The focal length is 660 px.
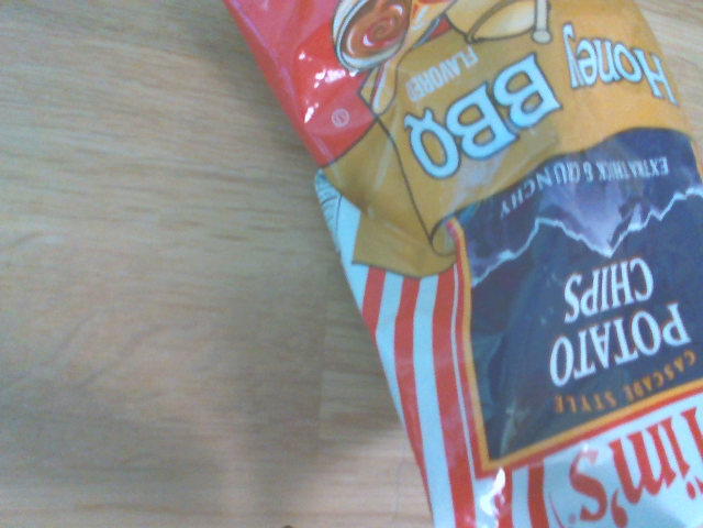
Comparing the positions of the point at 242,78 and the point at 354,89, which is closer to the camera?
the point at 354,89

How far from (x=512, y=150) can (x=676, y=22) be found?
153mm

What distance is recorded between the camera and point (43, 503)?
0.155 meters

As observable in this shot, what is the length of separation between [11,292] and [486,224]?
11.2 centimetres

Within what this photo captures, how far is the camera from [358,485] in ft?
0.595

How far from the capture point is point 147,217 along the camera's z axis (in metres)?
0.173

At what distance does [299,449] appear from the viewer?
0.177 meters

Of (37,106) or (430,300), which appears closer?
(430,300)

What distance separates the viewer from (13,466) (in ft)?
0.507

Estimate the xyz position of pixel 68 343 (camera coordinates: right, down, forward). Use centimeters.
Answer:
(-6.8, 2.1, 16.2)

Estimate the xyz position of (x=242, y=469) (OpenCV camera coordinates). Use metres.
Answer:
(-0.028, 0.054, 0.171)

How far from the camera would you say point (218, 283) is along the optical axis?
0.176 metres

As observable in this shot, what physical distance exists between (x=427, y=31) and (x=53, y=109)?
0.311 feet

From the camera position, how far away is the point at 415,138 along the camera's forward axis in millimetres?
145

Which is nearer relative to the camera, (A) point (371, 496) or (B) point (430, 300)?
(B) point (430, 300)

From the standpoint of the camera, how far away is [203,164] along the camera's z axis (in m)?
0.180

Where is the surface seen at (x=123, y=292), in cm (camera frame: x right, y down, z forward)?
(-5.7, 0.9, 16.8)

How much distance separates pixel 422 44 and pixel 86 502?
13.1 centimetres

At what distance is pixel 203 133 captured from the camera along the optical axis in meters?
0.181

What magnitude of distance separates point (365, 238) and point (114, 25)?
0.091 metres

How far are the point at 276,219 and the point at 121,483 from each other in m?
0.077
